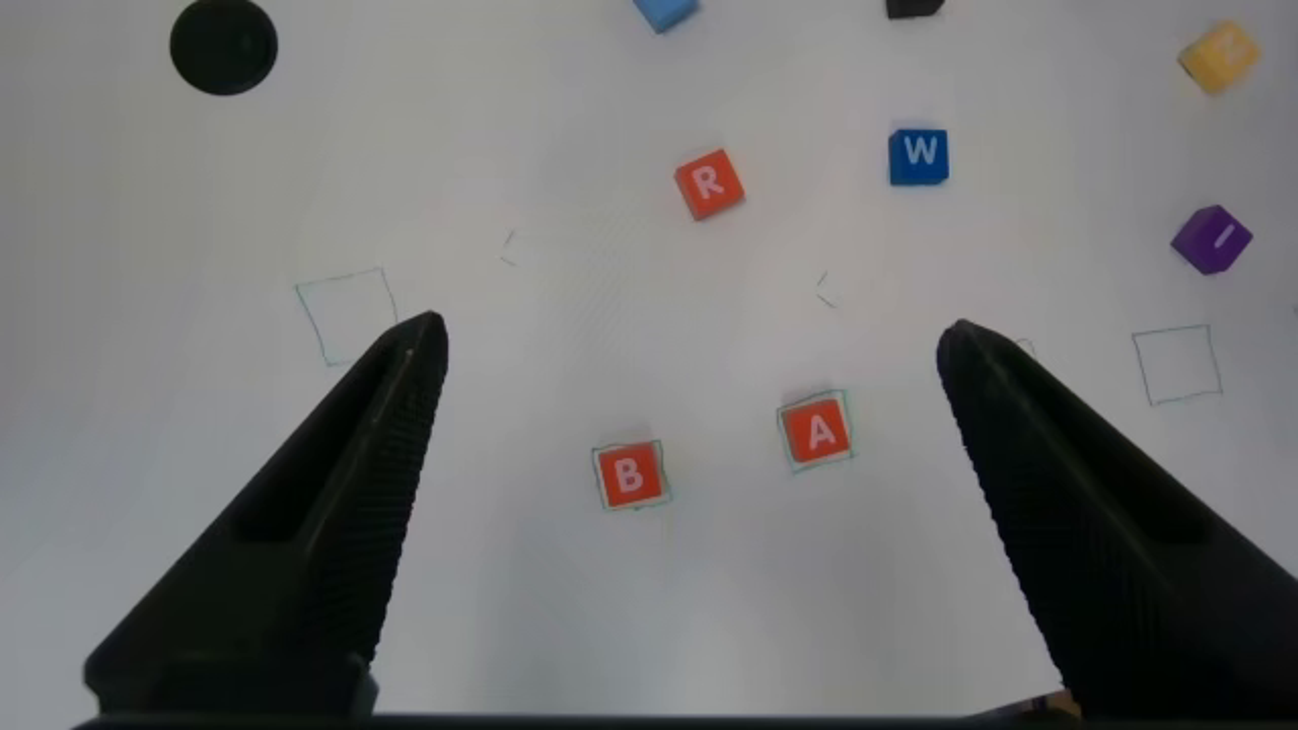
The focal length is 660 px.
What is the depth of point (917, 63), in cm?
40.0
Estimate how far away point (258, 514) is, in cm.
8.0
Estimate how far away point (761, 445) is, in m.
0.382
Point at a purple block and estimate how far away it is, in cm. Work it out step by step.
Pixel: (1213, 236)
Endpoints: (1193, 262), (1233, 216)
Size in the image = √((1233 - 1193)² + (262 - 216)²) = 61 px
Real size ≈ 3.4 cm
Depth = focal length · real size / size in the image = 660 · 3.4 / 61 = 36.8 cm
